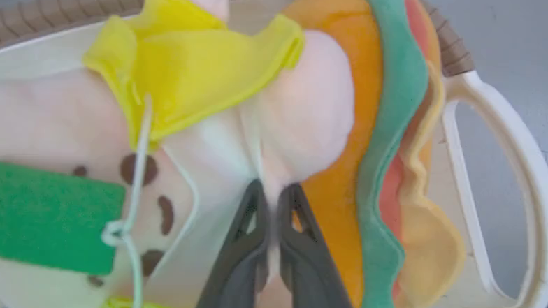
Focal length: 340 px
Ranking the spot at x=502, y=52 and the spot at x=122, y=0 by depth, the farther comes out as the spot at x=502, y=52.
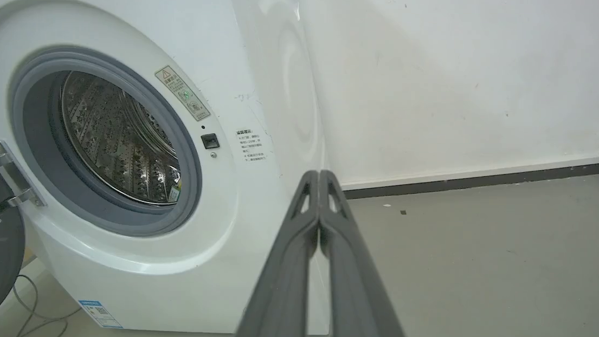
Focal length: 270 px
Ranking the spot at x=458, y=66 and the spot at x=54, y=47 by depth, the farther comes out as the spot at x=458, y=66.
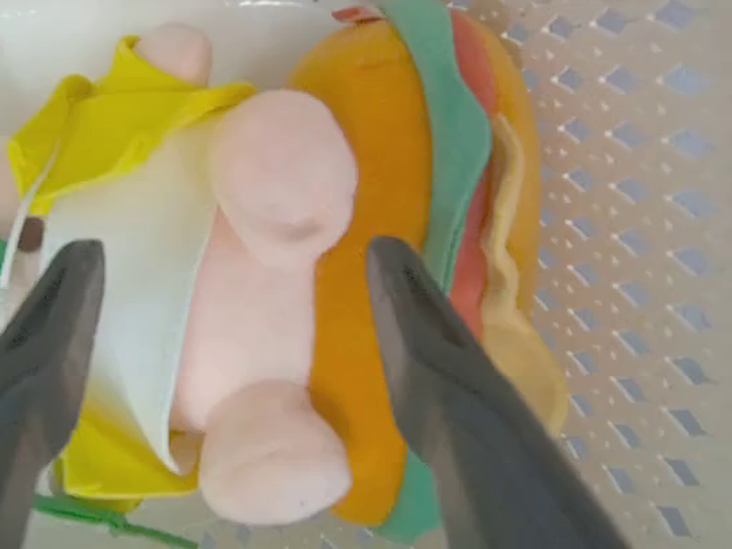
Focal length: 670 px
Ranking the plush toy at x=390, y=153 and the spot at x=570, y=363 by depth, the farther comes out as the spot at x=570, y=363.
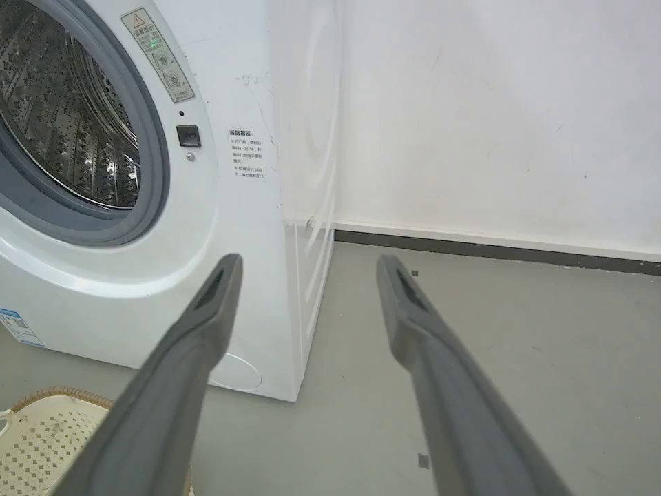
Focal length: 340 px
Ranking the spot at x=556, y=115 and the spot at x=32, y=83 by depth, the farther comes out as the spot at x=556, y=115.
